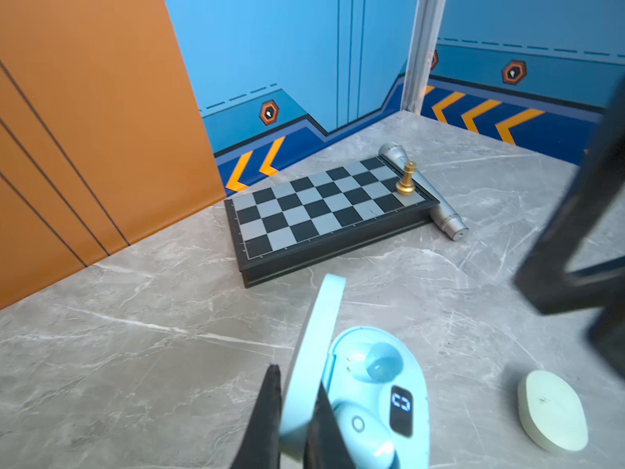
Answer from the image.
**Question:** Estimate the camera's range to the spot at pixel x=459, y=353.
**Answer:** Somewhere near 306 mm.

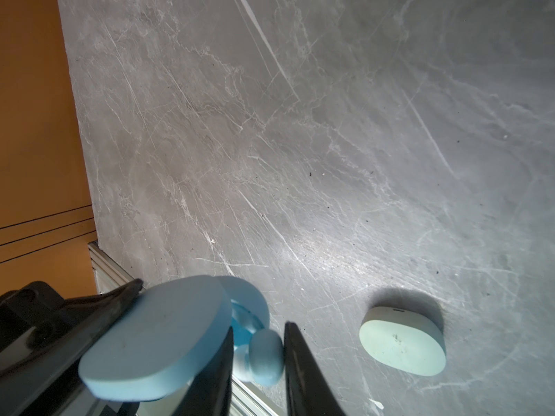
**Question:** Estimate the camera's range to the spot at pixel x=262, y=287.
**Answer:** Somewhere near 293 mm.

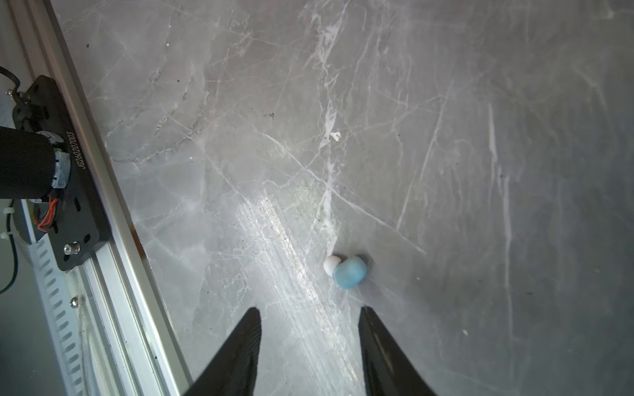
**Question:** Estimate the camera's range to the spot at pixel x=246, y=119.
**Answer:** Somewhere near 177 mm.

